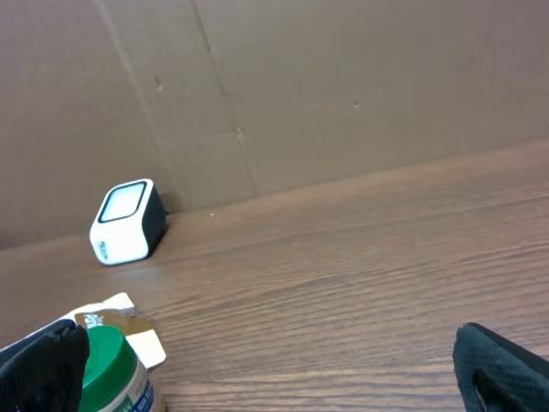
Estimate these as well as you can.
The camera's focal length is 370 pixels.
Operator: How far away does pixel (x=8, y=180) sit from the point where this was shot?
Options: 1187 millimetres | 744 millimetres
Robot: 744 millimetres
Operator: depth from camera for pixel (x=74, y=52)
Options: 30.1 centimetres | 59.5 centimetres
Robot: 59.5 centimetres
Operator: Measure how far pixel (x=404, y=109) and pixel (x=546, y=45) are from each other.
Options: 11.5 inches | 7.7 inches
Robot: 7.7 inches
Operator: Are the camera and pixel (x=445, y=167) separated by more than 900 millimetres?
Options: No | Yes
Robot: No
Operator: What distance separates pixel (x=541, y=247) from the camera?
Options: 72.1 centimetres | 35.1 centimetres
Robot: 35.1 centimetres
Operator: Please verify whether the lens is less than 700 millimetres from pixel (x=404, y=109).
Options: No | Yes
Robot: Yes
